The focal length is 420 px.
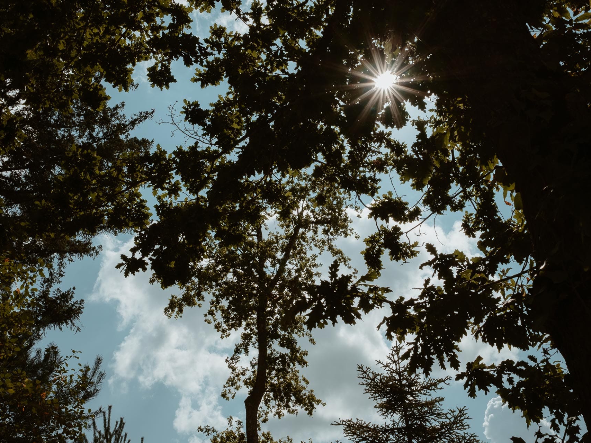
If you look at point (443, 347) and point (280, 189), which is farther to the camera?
point (280, 189)

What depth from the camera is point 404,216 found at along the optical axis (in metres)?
7.02

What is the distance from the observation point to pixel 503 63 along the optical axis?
2.89 meters

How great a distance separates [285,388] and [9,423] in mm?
11315

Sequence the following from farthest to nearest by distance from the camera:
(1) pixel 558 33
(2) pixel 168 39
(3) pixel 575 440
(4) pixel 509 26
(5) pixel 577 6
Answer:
(2) pixel 168 39 → (5) pixel 577 6 → (1) pixel 558 33 → (4) pixel 509 26 → (3) pixel 575 440

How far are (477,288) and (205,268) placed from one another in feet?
38.9

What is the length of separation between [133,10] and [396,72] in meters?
4.65

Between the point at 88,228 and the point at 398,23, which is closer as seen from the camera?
the point at 398,23

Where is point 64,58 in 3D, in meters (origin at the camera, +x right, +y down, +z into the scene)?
(-3.82, -2.70, 7.07)

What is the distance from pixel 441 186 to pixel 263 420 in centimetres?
1605

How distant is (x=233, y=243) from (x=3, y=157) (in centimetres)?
1156

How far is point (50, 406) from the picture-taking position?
9.10 meters

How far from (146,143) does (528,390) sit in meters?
16.7

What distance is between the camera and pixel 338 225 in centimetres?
1809

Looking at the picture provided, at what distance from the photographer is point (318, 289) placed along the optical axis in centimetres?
398

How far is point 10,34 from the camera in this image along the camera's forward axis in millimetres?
6051

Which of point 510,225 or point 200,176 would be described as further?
point 200,176

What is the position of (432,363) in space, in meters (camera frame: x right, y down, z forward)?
(1.40, 1.46, 4.19)

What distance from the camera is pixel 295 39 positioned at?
7.48 m

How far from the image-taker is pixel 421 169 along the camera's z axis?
18.7 ft

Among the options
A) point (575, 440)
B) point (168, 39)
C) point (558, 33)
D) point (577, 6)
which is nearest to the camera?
point (575, 440)

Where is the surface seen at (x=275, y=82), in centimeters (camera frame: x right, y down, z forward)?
(-29, -204, 613)

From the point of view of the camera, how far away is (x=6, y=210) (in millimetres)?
13011
